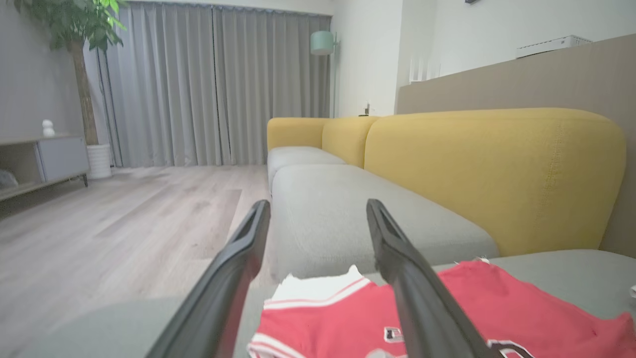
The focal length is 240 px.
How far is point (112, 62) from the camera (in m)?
2.847
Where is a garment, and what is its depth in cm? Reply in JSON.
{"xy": [330, 314], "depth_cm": 30.2}
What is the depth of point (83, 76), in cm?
226.4
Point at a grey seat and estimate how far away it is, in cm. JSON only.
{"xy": [120, 339], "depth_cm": 27.6}
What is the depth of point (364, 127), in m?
1.649
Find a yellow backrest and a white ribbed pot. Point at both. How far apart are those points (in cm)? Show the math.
Yellow backrest: pixel (519, 167), depth ≈ 62.2 cm
White ribbed pot: pixel (98, 150), depth ≈ 240.7 cm
Offset across the image ≈ 278.4 cm
Depth offset = 240.7 - 62.2 = 178.5 cm
Straight-line distance = √(offset across the image² + depth offset²) = √(278.4² + 178.5²) = 330.7 cm
